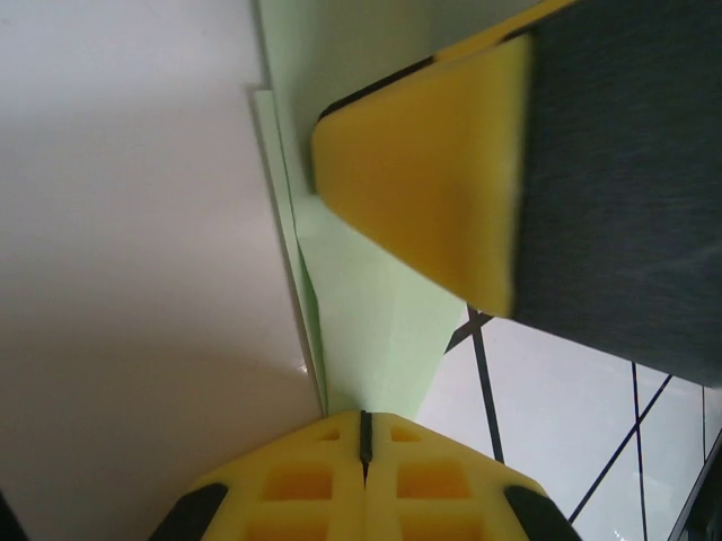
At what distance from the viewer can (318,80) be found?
8.3cm

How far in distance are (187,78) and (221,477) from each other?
0.06 meters

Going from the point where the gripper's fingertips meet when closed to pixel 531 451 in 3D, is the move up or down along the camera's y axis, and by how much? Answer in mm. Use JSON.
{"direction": "down", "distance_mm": 24}

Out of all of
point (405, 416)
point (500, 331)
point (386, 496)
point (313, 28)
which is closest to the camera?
point (386, 496)

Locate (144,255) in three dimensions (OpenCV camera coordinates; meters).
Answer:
(-0.032, -0.003, 0.067)

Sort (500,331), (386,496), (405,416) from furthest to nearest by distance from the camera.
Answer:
(500,331) > (405,416) > (386,496)

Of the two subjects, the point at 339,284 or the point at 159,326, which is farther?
the point at 339,284

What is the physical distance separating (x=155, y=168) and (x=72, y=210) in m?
0.01

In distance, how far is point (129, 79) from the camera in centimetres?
6.4

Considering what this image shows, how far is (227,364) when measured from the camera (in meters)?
0.08

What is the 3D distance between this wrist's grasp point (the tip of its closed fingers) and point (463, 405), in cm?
3.7

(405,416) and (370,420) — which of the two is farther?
(405,416)

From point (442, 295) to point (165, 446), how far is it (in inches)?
2.70

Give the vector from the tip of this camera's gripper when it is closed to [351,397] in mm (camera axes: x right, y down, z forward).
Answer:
(-3, -8, 1)

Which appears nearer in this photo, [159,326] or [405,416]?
[159,326]

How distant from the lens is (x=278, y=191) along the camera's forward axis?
8.0 centimetres

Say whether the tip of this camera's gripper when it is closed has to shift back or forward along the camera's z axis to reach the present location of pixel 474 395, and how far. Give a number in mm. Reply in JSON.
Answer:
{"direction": "forward", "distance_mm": 28}

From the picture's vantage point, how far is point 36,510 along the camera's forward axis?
61 millimetres

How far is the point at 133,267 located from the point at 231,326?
0.02 metres

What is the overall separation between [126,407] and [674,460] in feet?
0.95

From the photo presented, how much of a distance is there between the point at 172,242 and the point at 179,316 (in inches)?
0.46

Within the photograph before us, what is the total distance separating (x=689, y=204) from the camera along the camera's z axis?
0.05 meters

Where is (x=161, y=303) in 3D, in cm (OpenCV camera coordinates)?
(-3.1, 0.5, 6.9)

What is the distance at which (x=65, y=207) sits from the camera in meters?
0.06

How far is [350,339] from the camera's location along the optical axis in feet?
0.31

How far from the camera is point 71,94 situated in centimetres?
5.9

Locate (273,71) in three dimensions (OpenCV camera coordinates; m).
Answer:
(-0.015, -0.035, 0.077)
